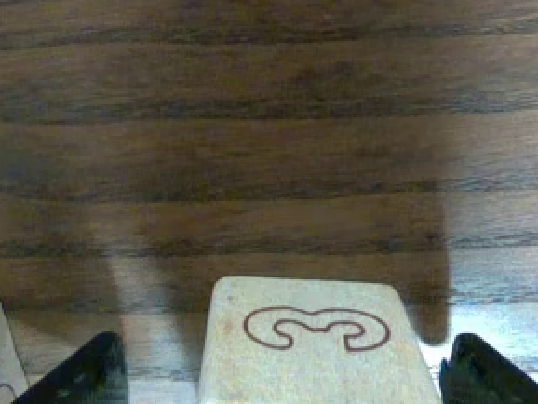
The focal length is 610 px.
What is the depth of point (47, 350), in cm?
10.0
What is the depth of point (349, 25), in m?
0.086
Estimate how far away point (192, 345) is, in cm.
10.1
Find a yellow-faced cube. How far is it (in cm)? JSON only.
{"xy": [319, 399], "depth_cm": 7.0}
